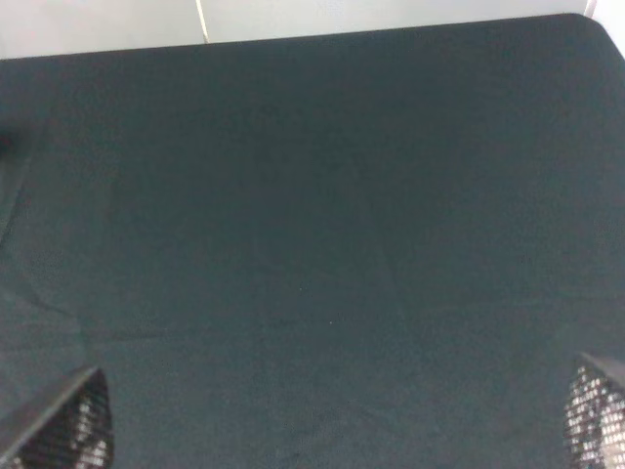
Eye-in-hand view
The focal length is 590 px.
Which is the closer of the two, the spot at pixel (465, 41) or the spot at pixel (175, 312)?
Answer: spot at pixel (175, 312)
At what distance from the camera does the spot at pixel (459, 343) appear? Measure in m. Round it. Leave out the unit.
Answer: 0.41
What's the camera depth reading for the spot at pixel (341, 266)? Measure in m. Round it. Leave out the unit.
Answer: 0.45
